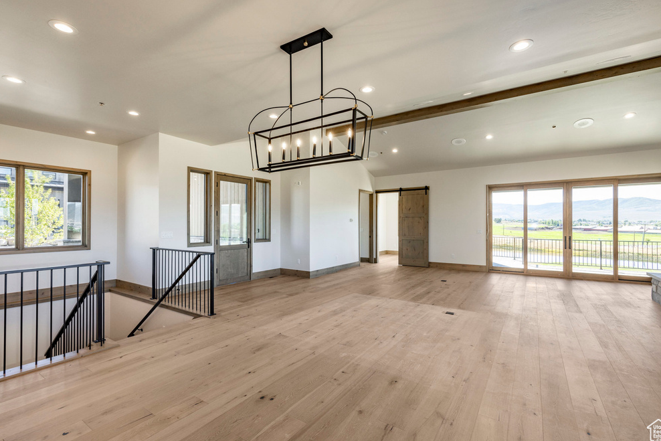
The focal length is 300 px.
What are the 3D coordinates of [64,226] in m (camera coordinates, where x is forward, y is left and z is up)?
(5.82, 5.13, -0.12)

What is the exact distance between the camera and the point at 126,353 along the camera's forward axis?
3.15 metres

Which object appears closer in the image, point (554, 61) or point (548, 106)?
point (554, 61)

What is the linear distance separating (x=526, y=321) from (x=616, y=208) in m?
5.17

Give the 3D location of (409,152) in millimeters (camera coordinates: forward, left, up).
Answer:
(7885, -2096, 1794)

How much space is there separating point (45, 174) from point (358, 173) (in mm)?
7252

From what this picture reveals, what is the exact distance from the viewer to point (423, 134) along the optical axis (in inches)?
269

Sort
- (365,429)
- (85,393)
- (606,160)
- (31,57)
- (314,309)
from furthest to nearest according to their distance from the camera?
(606,160)
(314,309)
(31,57)
(85,393)
(365,429)

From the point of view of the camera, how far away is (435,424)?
202cm

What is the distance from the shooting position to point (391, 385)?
252 centimetres

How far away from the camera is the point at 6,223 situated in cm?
521

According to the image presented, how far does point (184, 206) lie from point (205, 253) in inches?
73.8

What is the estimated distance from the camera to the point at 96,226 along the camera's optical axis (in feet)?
20.1

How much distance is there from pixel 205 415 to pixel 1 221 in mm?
5803

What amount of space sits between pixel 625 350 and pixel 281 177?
23.2ft

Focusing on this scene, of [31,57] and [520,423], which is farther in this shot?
[31,57]

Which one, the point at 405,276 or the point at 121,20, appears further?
the point at 405,276

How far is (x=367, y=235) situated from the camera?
1039 centimetres

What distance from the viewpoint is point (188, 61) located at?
10.2 feet

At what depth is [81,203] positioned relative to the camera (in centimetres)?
604

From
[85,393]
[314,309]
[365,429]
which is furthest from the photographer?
[314,309]

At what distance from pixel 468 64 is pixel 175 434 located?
13.5 ft

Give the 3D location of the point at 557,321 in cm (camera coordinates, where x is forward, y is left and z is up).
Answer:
(413, -317, -141)
